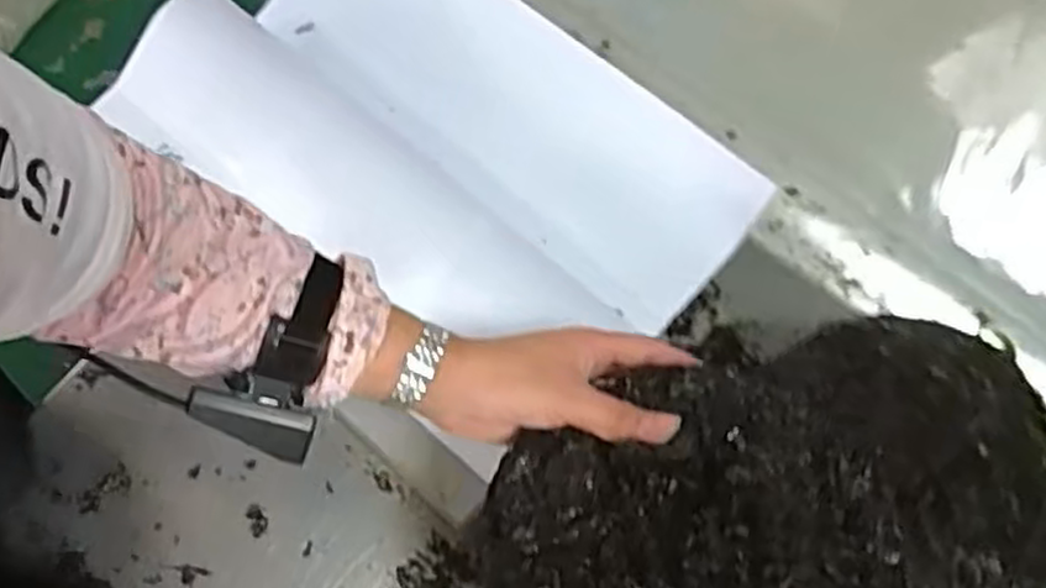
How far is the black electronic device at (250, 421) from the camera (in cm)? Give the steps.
Edge pixels: (184, 405), (313, 440)
True size ≈ 7.3 cm
Apparent size = √((313 − 184)² + (440 − 405)²) = 134 px
Focal length ≈ 880 px
Distance = focal length × true size ÷ apparent size = 880 × 7.3 ÷ 134 = 47.9 cm
